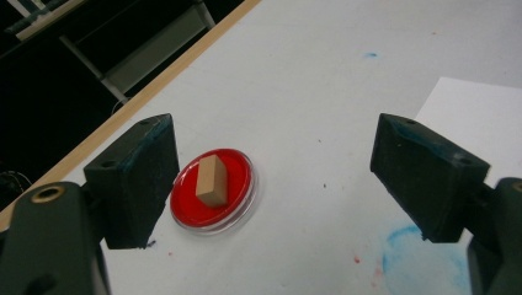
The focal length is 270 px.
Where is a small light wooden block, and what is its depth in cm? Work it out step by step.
Location: (211, 186)
Opposite edges: (211, 155), (211, 207)
Span in the image = 207 - 155 = 52 px
True span ≈ 4.0 cm
Depth = focal length * true span / span in the image = 270 * 4.0 / 52 = 20.8 cm
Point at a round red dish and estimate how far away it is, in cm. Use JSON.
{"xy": [202, 218], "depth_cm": 20.9}
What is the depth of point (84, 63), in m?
1.428
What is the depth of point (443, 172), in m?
0.073
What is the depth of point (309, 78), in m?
0.293
